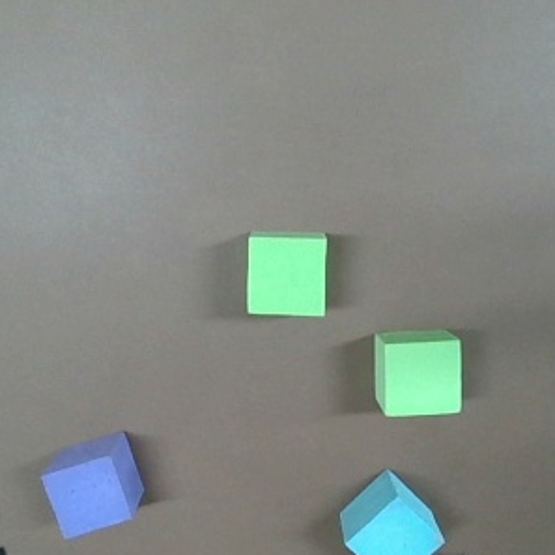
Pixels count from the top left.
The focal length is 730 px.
Determine the physical width of the purple block near [94, 479]. [mm] Tell me briefly.
It measures about 75 mm.

The green block near [417, 365] — depth, in mm? Tell me briefly.
Approximately 572 mm.

